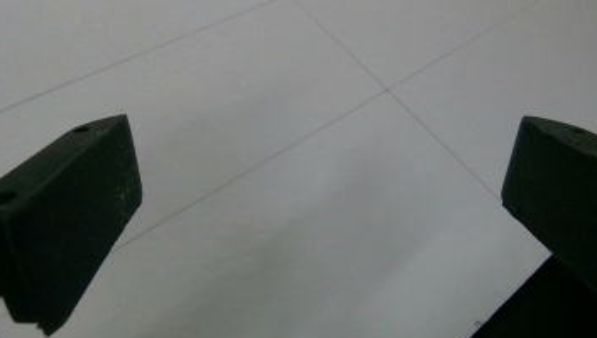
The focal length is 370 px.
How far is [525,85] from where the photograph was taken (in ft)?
0.68

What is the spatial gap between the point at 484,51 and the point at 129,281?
22.4 centimetres

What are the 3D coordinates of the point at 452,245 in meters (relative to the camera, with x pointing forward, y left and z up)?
(0.160, -0.067, -0.033)

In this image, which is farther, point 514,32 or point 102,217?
point 514,32

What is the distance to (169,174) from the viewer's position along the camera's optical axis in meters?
0.17

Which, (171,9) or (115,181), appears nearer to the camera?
(115,181)

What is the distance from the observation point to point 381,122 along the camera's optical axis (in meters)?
0.19

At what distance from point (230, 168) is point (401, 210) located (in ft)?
0.26

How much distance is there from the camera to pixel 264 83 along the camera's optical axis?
0.19 meters

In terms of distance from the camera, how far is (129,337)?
0.440 ft

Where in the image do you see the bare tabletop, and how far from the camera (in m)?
[278,83], 0.194 m

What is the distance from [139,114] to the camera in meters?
0.18

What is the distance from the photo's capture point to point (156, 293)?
142 mm

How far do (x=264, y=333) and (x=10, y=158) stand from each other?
0.446ft

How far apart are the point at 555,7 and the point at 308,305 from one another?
0.25m

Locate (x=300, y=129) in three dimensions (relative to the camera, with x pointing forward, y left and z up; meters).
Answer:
(0.182, -0.001, 0.020)

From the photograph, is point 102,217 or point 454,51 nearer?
point 102,217

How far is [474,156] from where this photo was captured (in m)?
0.18
